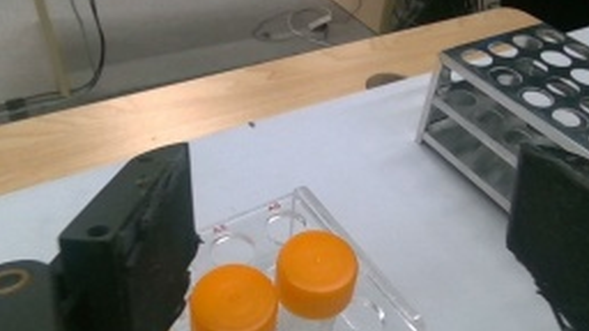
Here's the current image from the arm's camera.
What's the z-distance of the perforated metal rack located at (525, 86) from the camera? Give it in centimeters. It's 28.6 centimeters away.
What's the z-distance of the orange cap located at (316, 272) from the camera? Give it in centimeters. It's 12.3 centimeters away.
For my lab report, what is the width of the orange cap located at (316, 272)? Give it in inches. About 0.8 inches across.
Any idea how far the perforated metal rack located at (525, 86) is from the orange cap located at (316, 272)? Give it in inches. Estimated: 8.6 inches.
